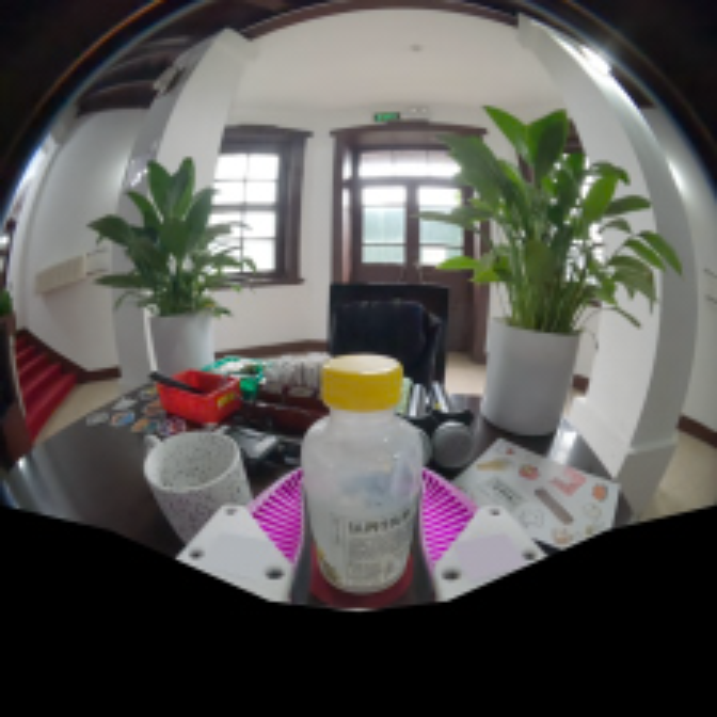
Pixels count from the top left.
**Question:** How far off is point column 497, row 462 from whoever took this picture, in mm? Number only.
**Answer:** 303

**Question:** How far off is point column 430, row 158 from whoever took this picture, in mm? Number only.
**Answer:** 2875

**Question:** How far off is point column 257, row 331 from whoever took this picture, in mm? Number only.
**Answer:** 3172

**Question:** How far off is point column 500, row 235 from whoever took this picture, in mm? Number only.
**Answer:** 2739

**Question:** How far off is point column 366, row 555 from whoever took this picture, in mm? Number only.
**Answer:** 126

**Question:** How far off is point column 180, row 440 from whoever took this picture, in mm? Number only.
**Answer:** 219

